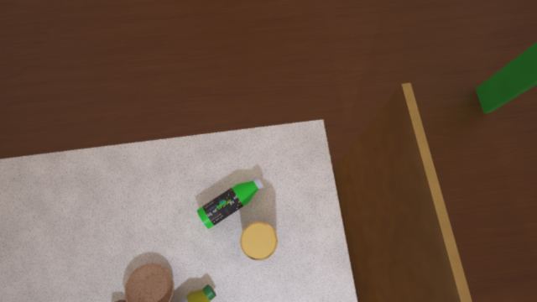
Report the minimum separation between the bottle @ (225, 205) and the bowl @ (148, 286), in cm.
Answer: 11.9
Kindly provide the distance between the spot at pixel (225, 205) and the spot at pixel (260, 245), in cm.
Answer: 13.1
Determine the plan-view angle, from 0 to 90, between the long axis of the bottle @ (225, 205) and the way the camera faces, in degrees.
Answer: 58
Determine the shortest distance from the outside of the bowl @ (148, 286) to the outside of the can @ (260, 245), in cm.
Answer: 16.4
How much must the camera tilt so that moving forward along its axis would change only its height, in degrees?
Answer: 16
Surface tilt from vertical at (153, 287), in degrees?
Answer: 90
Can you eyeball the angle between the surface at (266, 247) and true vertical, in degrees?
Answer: 90
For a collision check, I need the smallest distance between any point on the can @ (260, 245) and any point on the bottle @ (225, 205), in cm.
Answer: 4.8
